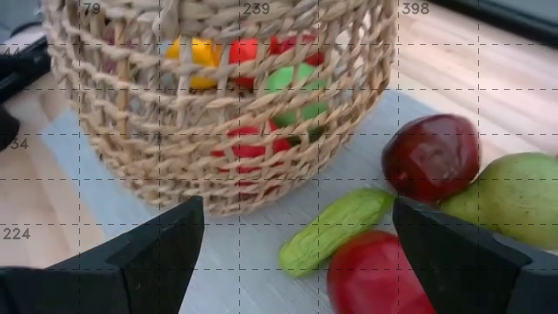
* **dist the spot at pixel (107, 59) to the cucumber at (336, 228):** 21 cm
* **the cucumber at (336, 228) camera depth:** 25 cm
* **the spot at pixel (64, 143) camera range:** 41 cm
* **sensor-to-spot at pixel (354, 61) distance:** 20 cm
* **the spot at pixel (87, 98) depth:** 20 cm
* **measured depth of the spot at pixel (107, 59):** 18 cm
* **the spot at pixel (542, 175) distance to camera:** 20 cm
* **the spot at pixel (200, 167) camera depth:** 20 cm
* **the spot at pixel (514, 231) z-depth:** 21 cm
